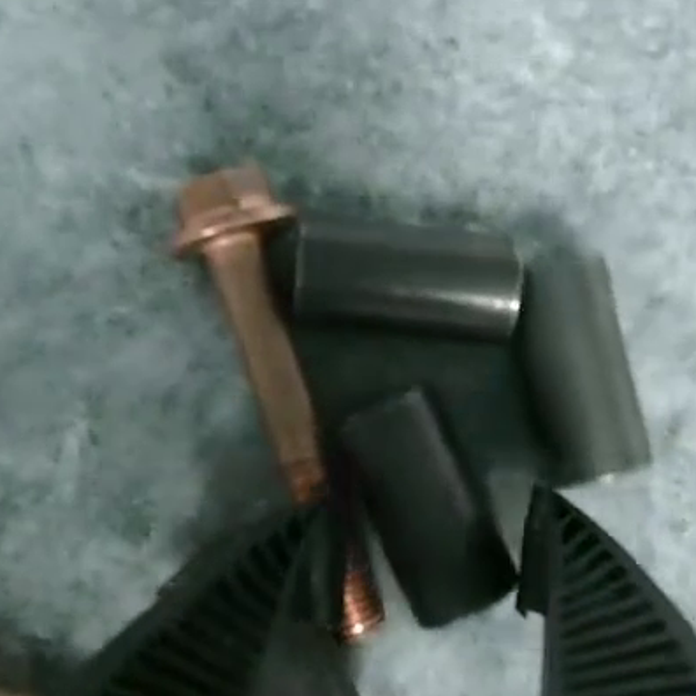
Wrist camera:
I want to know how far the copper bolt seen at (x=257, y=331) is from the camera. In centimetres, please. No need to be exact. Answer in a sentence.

The copper bolt seen at (x=257, y=331) is at a depth of 12 centimetres.

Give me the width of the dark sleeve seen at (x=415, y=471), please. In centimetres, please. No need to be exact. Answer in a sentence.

The dark sleeve seen at (x=415, y=471) has a width of 2 centimetres.

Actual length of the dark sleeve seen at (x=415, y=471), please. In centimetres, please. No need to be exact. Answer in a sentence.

The span of the dark sleeve seen at (x=415, y=471) along its longest direction is 3 centimetres.

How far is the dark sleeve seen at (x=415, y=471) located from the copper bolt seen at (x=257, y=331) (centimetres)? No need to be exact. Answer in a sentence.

The straight-line distance between the dark sleeve seen at (x=415, y=471) and the copper bolt seen at (x=257, y=331) is 3 centimetres.

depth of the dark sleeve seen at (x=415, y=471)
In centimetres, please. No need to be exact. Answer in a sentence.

From the viewpoint of this photo, the dark sleeve seen at (x=415, y=471) is 12 centimetres away.

